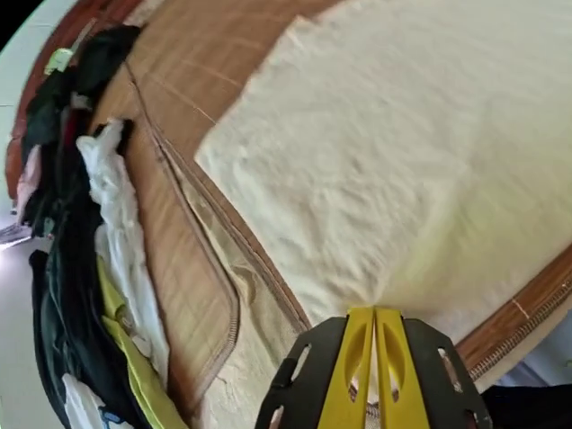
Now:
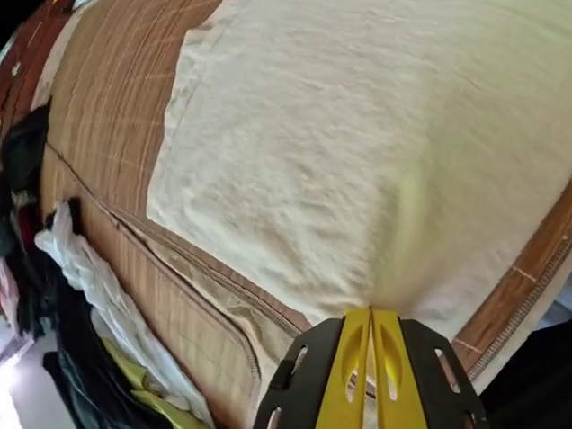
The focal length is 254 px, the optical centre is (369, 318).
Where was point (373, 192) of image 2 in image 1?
[410, 197]
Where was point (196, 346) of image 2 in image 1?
[184, 295]
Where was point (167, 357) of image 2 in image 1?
[151, 297]
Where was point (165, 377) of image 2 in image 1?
[141, 315]
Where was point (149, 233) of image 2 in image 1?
[188, 175]
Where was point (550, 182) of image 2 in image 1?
[564, 232]
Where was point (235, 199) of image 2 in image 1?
[284, 168]
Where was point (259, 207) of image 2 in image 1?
[303, 183]
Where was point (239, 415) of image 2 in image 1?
[196, 377]
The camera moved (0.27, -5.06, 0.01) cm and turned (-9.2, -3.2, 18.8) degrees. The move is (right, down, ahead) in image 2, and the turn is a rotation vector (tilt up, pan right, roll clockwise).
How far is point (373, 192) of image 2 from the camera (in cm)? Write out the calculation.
In image 1: (410, 197)
Lens distortion: too large to triangulate
Estimated depth ≈ 20.5 cm
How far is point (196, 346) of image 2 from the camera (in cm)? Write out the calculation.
In image 1: (184, 295)
Lens distortion: too large to triangulate
Estimated depth ≈ 42.6 cm
